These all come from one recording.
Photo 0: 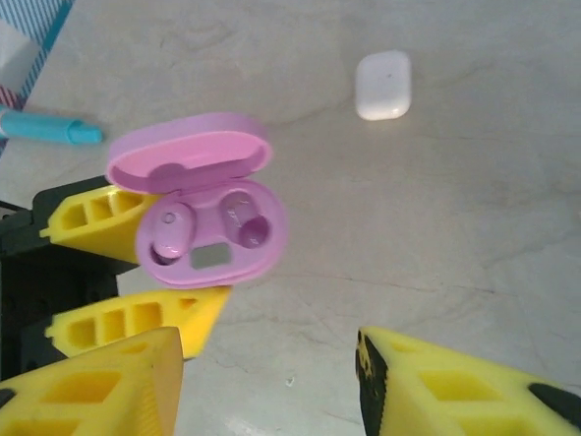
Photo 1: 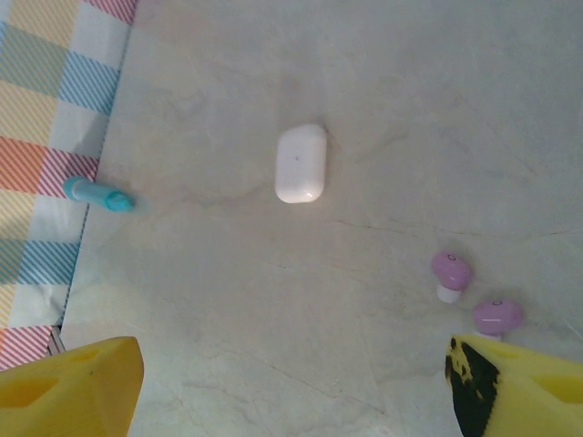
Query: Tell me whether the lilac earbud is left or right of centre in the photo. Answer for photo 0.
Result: left
